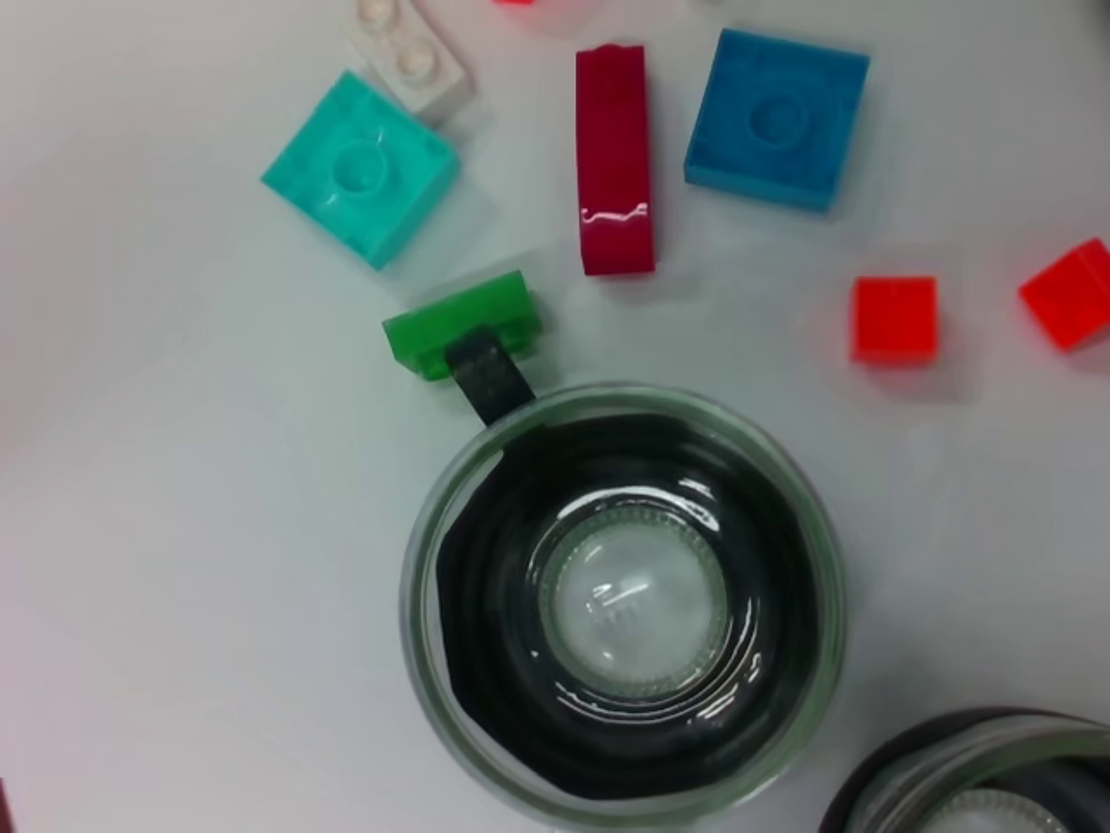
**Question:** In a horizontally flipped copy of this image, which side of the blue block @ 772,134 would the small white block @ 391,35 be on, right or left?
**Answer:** right

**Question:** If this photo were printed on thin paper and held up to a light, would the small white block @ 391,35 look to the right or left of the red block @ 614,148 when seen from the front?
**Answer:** left

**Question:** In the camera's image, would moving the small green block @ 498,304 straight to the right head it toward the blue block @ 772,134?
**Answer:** yes

